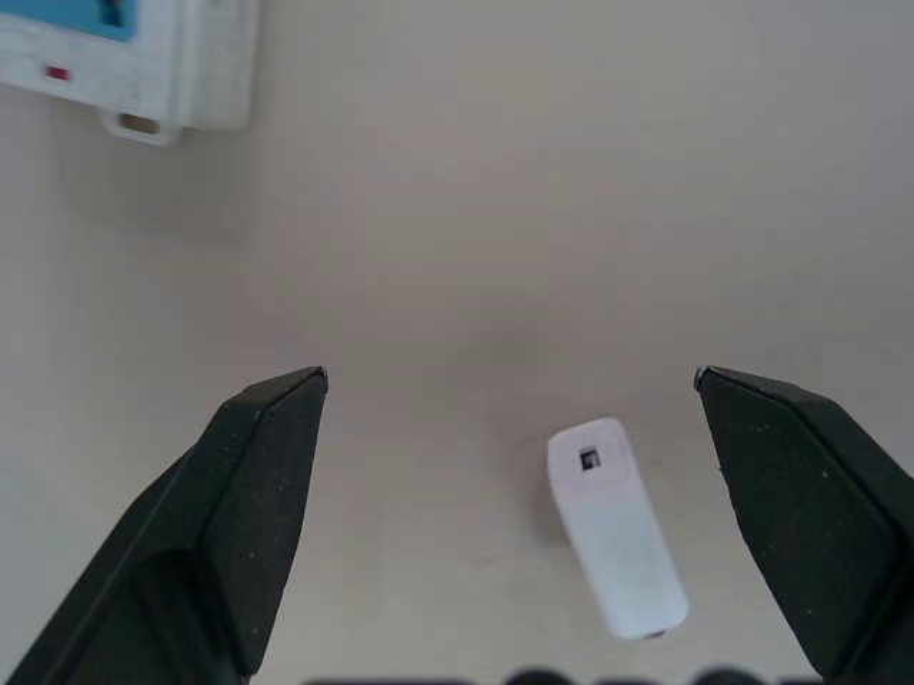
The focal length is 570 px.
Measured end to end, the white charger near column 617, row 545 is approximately 0.061m.
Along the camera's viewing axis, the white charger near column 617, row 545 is 0.150m out.
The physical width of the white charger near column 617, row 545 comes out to 0.023m.
